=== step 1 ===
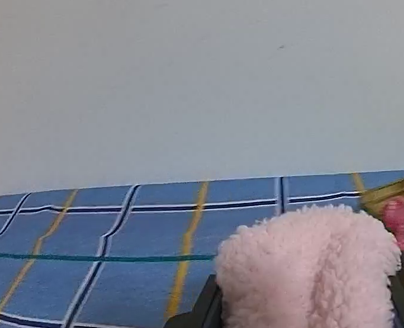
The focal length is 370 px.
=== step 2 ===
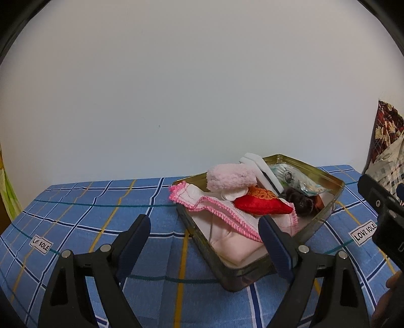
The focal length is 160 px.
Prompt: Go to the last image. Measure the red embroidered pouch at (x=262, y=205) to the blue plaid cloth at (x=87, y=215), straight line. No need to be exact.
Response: 0.33 meters.

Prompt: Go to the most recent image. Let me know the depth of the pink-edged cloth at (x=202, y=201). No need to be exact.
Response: 0.19 meters.

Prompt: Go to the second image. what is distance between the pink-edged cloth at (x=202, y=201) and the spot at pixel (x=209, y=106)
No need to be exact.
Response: 0.23 meters.

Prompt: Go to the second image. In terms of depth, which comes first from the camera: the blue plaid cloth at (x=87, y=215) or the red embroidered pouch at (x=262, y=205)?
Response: The red embroidered pouch.

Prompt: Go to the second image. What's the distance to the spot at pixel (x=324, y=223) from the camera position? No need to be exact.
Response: 0.19 meters.

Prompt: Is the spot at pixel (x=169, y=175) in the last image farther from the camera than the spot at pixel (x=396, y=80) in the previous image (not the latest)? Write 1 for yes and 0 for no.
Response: 1

